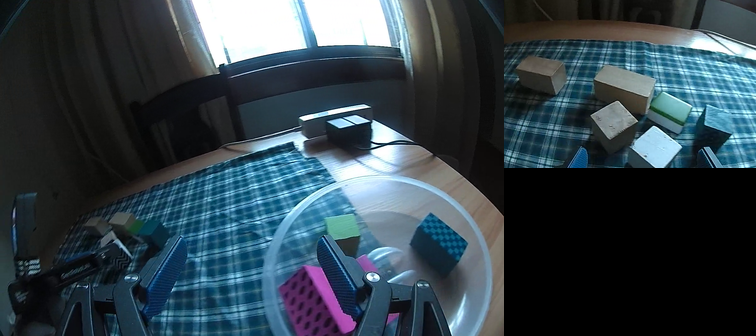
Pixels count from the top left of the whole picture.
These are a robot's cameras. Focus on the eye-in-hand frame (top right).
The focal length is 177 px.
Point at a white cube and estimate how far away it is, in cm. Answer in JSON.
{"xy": [655, 156], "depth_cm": 12.4}
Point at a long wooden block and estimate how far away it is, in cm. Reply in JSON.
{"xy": [624, 88], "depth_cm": 17.2}
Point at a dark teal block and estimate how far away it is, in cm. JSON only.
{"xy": [714, 129], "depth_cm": 14.9}
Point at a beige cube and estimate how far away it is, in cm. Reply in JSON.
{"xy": [614, 126], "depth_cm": 14.1}
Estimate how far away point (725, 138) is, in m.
0.152
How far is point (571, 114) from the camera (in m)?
0.177
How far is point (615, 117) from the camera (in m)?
0.147
